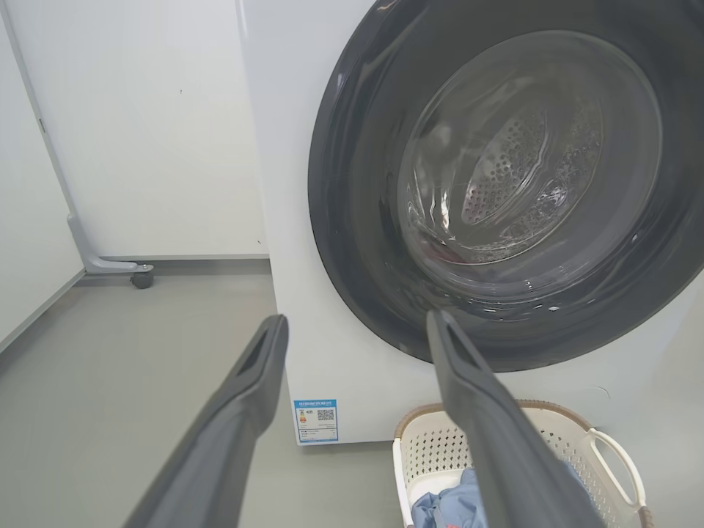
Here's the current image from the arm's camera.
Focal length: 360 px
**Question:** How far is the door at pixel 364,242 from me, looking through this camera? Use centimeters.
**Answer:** approximately 40.0 cm

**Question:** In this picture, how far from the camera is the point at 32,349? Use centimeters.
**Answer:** approximately 78.3 cm

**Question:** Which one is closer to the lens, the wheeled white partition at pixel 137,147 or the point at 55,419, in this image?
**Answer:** the point at 55,419

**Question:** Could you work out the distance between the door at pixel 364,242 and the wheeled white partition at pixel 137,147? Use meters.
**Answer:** approximately 0.740 m

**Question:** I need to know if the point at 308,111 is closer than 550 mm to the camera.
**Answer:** yes

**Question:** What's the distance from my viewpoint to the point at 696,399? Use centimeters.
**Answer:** approximately 69.2 cm

